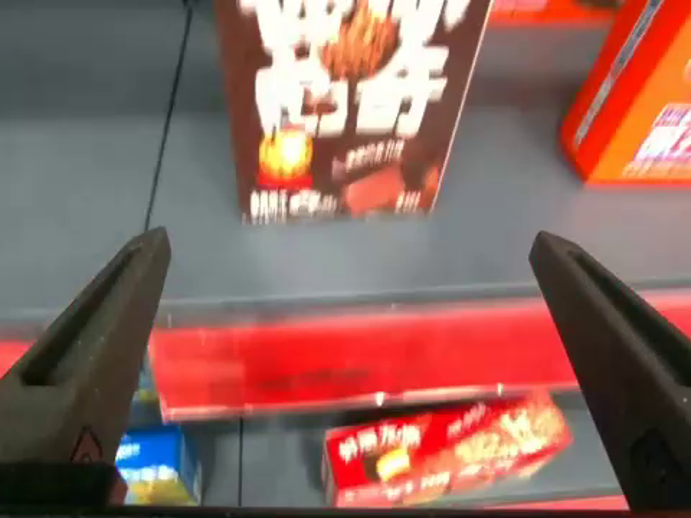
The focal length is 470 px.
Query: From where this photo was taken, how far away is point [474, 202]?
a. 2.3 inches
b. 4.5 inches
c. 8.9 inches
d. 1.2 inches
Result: c
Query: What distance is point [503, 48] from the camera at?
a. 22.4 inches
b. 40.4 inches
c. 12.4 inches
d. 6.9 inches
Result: c
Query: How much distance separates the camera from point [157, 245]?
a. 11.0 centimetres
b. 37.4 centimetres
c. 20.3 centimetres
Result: a
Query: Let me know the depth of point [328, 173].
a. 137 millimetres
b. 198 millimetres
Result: b
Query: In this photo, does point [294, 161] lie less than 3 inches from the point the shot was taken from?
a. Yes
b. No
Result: b
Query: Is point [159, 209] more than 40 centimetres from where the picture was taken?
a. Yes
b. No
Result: b
